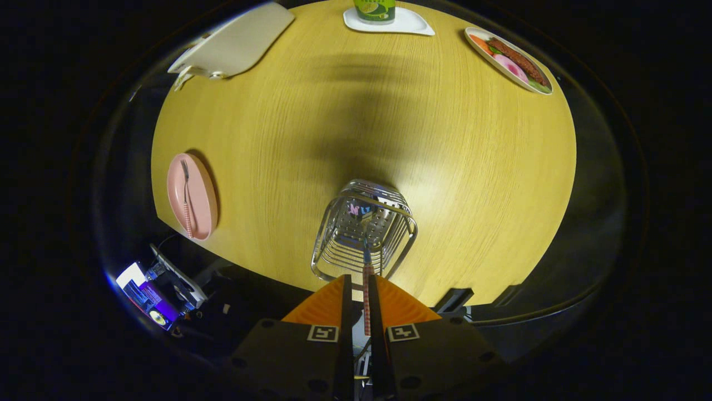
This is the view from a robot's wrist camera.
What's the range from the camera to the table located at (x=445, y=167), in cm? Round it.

~20 cm

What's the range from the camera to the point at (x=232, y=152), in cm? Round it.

~24 cm

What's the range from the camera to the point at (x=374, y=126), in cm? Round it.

~20 cm

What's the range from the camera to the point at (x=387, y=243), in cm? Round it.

~24 cm

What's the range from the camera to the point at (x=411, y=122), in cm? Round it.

~19 cm

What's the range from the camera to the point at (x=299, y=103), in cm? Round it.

~20 cm

